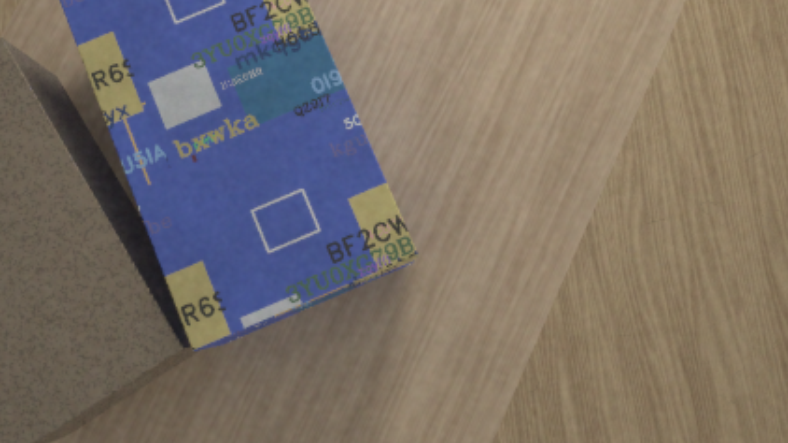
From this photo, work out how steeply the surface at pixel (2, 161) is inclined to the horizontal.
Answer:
0°
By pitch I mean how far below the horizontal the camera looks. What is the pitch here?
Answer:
84°
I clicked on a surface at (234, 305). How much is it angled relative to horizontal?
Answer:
0°
